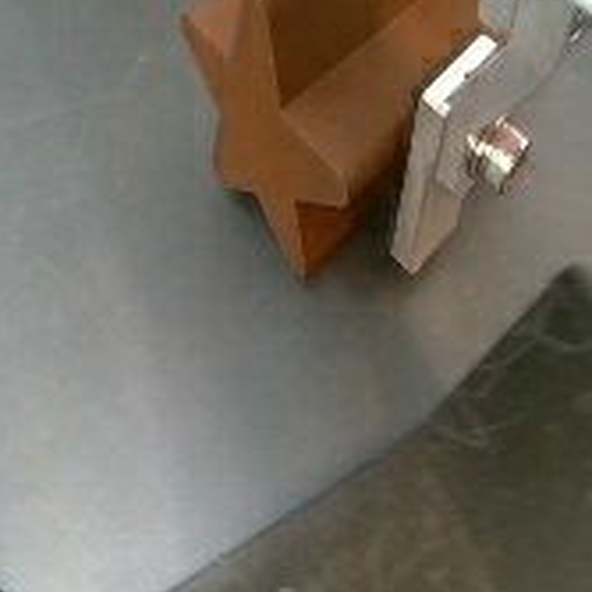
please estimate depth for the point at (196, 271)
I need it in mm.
approx. 139 mm

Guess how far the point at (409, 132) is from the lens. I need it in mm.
approx. 114 mm

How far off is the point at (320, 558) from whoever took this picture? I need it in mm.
approx. 106 mm

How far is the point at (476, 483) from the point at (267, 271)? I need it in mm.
approx. 62 mm

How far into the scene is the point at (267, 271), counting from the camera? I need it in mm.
approx. 141 mm

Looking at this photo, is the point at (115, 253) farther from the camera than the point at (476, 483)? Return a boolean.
true

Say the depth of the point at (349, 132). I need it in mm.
approx. 113 mm

